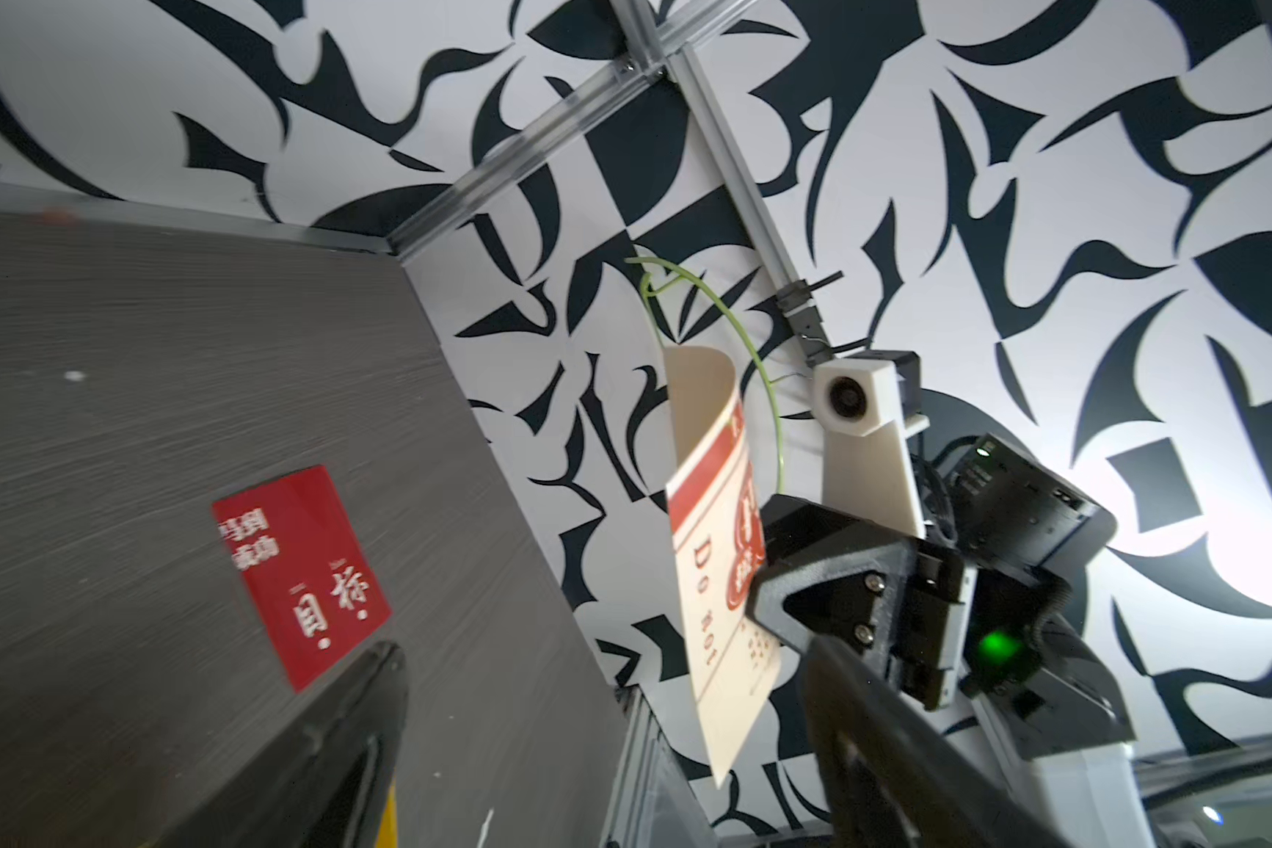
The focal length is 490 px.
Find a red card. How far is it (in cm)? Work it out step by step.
Location: (297, 556)
Endpoints: (253, 598), (360, 549)
Size in pixels = √((360 - 253)² + (598 - 549)²) = 118 px
Real size ≈ 9.0 cm
Depth = focal length · real size / size in pixels = 490 · 9.0 / 118 = 37.4 cm
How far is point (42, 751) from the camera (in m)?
0.243
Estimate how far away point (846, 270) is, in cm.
60.2
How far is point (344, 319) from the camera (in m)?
0.557
